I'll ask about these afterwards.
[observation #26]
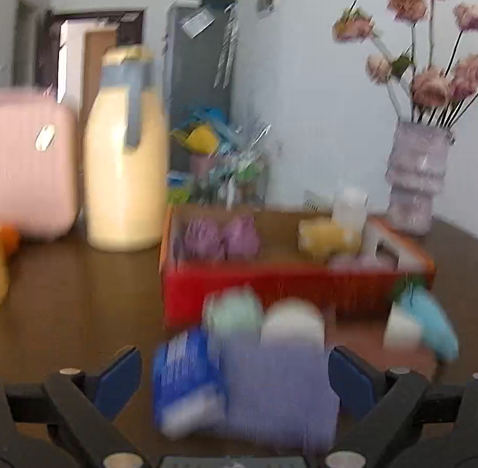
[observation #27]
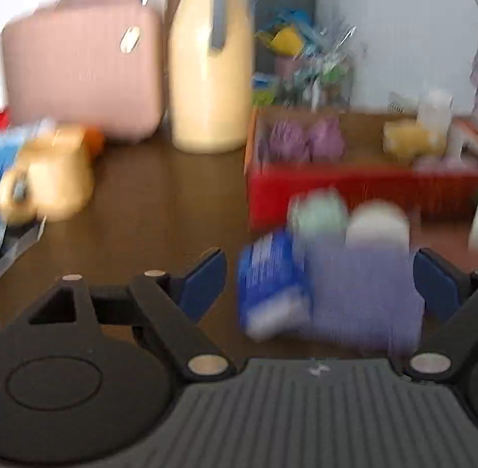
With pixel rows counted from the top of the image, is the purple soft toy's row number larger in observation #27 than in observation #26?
no
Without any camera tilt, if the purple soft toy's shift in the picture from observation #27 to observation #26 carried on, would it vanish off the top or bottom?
bottom
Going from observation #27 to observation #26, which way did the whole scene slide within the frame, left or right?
left
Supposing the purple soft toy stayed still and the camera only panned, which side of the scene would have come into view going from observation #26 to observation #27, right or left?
left
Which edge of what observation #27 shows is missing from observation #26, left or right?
left
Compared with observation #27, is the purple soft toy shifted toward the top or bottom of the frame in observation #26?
bottom
